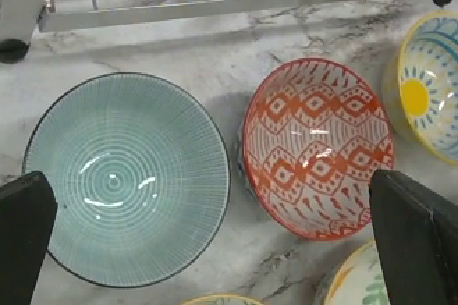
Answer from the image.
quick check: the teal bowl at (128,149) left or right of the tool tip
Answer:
left
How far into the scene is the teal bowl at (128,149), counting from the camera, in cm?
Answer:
approximately 33.4 cm
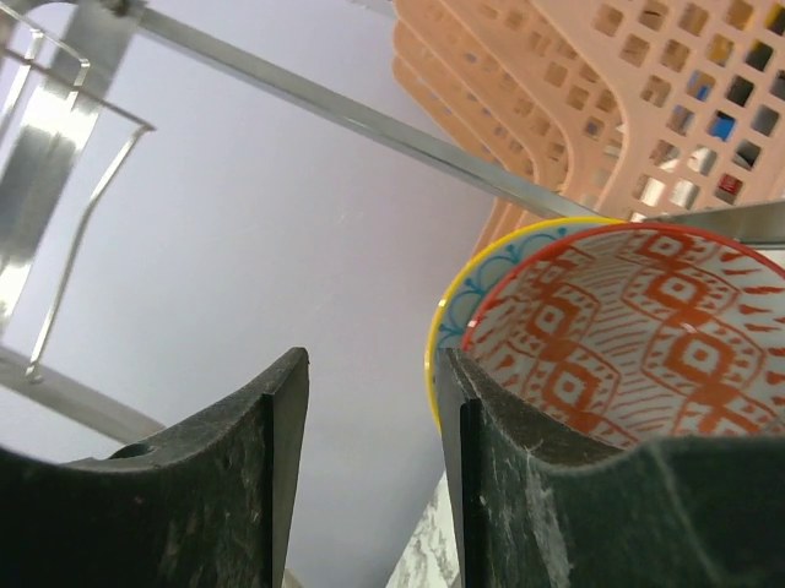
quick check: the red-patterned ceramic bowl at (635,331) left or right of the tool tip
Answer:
right
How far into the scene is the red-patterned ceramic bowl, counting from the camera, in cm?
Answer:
approximately 18.4 cm
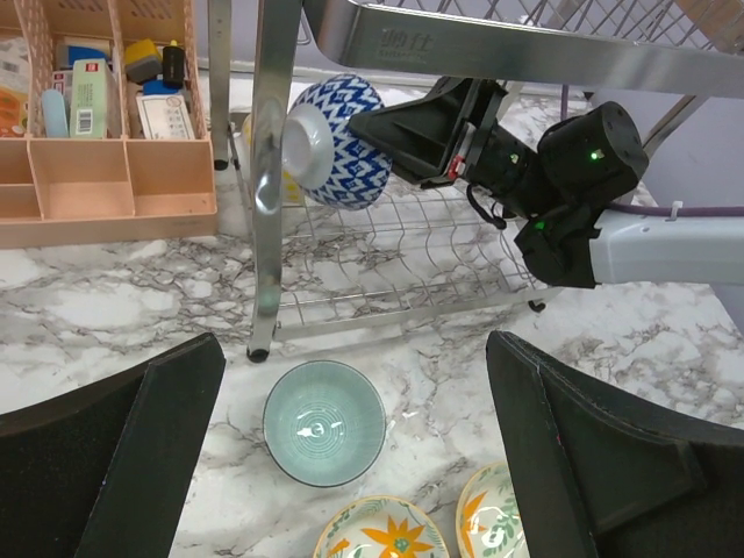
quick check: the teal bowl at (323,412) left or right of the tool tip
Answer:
left
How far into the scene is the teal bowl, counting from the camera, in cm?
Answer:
approximately 46.0 cm
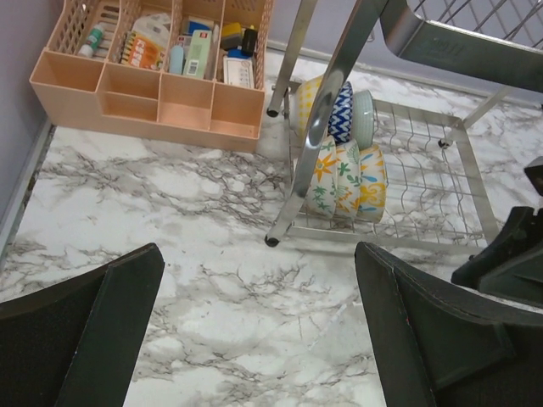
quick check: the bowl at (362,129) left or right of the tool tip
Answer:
right
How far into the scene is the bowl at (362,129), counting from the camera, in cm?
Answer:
approximately 51.2 cm
